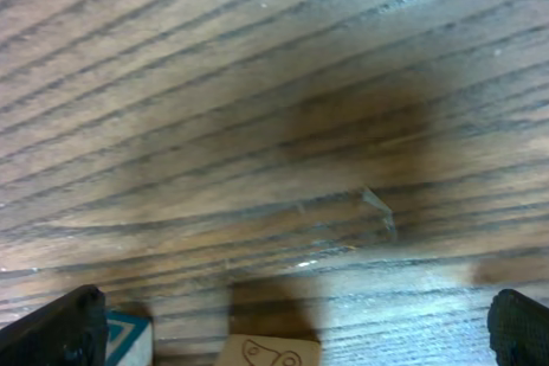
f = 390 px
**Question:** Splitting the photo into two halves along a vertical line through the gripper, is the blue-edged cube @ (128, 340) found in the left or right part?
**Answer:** Left.

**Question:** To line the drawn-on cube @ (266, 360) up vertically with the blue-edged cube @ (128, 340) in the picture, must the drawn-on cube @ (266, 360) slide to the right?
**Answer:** No.

